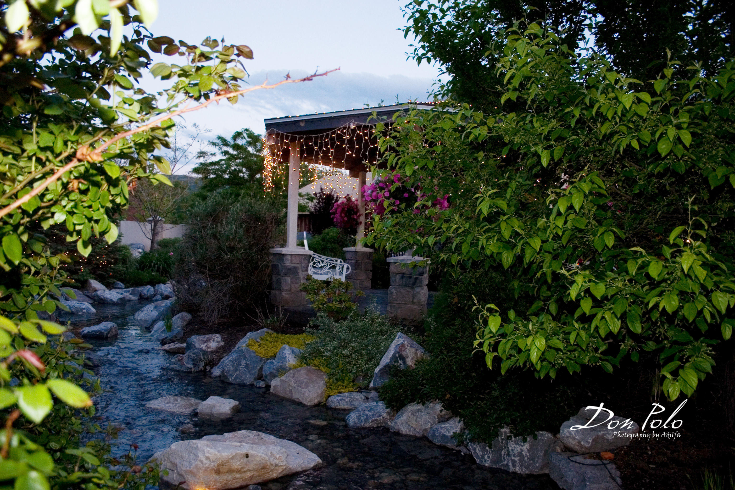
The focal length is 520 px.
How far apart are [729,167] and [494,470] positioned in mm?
2970

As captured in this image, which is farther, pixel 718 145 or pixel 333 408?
pixel 333 408

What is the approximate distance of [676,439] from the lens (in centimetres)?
369

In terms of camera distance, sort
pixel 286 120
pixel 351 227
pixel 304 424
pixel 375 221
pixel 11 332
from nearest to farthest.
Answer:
1. pixel 11 332
2. pixel 375 221
3. pixel 304 424
4. pixel 286 120
5. pixel 351 227

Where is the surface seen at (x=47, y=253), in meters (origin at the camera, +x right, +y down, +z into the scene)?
(-1.26, 0.03, 2.03)

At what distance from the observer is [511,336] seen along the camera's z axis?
1.97 meters

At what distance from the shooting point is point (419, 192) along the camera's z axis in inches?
133

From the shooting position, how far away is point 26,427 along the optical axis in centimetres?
199

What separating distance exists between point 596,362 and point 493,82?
11.7 feet

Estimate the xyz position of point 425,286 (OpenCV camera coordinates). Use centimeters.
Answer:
(83, 59, 742)

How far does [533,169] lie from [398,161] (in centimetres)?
81

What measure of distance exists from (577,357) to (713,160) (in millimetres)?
951

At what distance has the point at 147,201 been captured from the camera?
20203 millimetres

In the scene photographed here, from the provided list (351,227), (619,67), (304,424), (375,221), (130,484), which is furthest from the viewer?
(351,227)

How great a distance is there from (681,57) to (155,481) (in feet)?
13.1

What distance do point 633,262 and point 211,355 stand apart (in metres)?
6.77

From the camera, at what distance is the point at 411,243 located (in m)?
3.45

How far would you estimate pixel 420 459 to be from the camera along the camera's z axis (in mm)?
4266

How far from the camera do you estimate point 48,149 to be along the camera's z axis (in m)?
1.47

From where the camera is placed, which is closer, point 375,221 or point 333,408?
point 375,221

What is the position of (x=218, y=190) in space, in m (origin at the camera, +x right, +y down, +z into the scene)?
(-2.72, -0.99, 9.41)

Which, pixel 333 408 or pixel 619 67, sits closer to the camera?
pixel 619 67

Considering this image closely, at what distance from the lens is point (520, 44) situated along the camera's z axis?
2.23 m
